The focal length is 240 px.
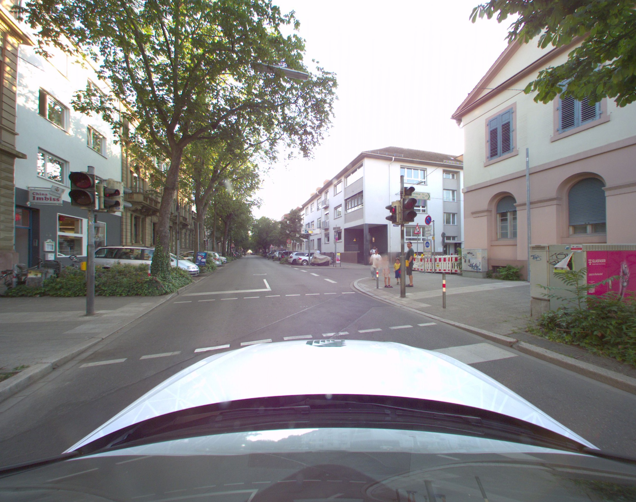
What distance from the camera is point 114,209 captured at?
585cm

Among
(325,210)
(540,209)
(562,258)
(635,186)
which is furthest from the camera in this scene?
(325,210)

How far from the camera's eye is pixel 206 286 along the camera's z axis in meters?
10.4

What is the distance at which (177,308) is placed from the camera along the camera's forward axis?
6.47 meters

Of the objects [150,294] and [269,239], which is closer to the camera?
[150,294]

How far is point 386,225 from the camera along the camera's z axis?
950 inches

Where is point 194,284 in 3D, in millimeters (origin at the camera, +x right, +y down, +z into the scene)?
(-6088, 1629, 11326)

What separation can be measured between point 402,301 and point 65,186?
57.1 feet

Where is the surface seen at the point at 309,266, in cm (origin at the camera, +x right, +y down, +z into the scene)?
(-126, 157, 2262)

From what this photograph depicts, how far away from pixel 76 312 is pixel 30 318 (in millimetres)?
754

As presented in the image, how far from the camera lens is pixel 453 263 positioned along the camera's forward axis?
14121 mm

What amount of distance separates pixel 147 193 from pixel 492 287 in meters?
13.2

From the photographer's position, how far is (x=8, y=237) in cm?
912

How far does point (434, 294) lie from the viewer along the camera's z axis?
775 centimetres

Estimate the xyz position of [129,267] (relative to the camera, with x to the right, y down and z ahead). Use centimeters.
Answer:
(-813, 76, 1005)

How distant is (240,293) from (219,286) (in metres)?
2.63

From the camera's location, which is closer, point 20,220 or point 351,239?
point 20,220

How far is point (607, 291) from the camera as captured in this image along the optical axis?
14.3 feet

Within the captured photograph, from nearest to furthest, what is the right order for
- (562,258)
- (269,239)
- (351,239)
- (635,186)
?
(562,258) < (635,186) < (351,239) < (269,239)

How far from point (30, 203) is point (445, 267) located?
2068cm

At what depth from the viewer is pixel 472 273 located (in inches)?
466

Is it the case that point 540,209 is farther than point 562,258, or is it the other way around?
point 540,209

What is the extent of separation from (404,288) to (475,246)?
5722 mm
